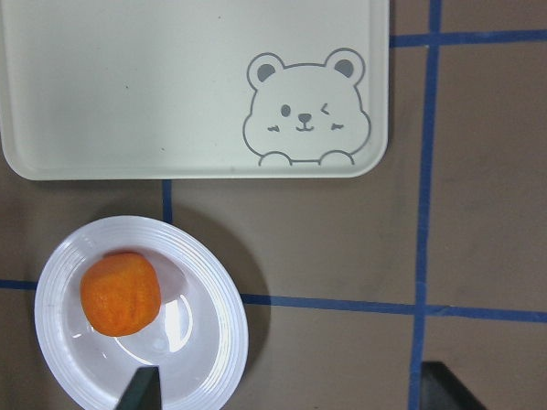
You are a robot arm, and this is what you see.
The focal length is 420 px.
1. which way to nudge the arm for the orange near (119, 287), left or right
Left
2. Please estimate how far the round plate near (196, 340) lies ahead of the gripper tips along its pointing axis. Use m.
0.266 meters
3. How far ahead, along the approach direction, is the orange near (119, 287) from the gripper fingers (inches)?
8.5 inches
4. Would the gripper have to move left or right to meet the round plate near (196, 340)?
Left
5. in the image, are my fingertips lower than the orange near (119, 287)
Yes
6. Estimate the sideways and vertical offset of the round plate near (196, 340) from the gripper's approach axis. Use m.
0.075 meters to the left, then 0.091 meters down
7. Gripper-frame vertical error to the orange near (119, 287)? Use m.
0.023 meters down
